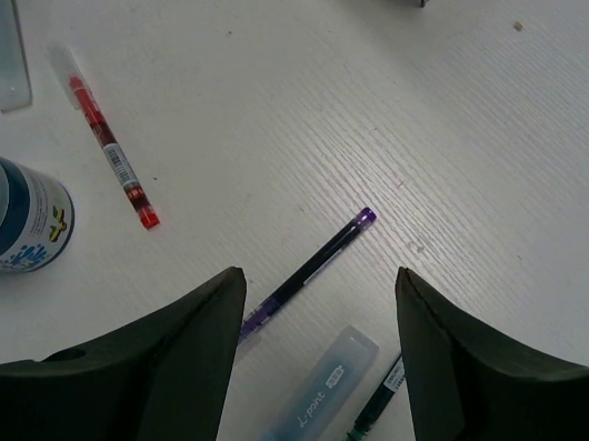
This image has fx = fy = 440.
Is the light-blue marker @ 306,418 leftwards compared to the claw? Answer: Yes
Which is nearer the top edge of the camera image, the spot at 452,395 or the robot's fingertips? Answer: The robot's fingertips
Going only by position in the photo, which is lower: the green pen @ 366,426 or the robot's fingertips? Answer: The green pen @ 366,426
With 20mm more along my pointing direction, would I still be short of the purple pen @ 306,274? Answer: Yes
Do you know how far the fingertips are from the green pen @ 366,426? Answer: About 0.129m
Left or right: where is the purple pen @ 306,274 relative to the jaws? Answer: Left
